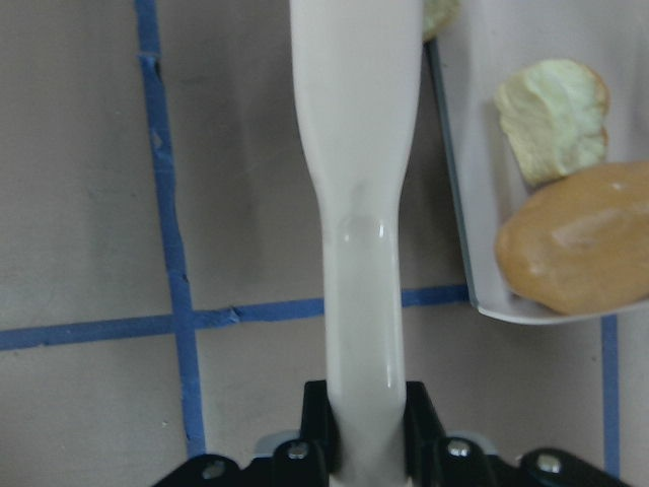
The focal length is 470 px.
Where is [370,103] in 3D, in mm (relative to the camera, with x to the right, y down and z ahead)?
(11, -41, 139)

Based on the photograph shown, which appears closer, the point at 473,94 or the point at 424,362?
the point at 473,94

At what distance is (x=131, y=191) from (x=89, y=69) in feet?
0.199

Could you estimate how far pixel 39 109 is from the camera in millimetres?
227

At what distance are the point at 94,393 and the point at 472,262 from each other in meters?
0.214

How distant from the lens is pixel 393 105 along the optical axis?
13.9 cm

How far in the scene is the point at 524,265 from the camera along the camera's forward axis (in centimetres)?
21.5

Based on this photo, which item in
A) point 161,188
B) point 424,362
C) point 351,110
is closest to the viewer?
point 351,110

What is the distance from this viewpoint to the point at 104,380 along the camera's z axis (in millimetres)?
249

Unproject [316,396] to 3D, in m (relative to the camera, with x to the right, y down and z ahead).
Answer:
(-0.005, 0.045, 0.141)

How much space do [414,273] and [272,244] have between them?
8.0 cm

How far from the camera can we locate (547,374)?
28.2 cm

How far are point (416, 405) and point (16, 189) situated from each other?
21.4cm

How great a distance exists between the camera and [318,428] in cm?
12.6

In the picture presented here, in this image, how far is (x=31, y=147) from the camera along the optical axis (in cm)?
22.9

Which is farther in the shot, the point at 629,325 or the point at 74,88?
the point at 629,325

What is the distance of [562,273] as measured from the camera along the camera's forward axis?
0.210 metres

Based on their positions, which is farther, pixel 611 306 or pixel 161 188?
pixel 161 188

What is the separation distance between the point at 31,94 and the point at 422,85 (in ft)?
0.631

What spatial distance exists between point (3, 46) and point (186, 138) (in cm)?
9.2

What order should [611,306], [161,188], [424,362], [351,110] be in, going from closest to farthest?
[351,110] → [611,306] → [161,188] → [424,362]

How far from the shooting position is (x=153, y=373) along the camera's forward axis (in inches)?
9.91

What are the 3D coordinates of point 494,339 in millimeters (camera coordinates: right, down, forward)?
(94, 56, 275)
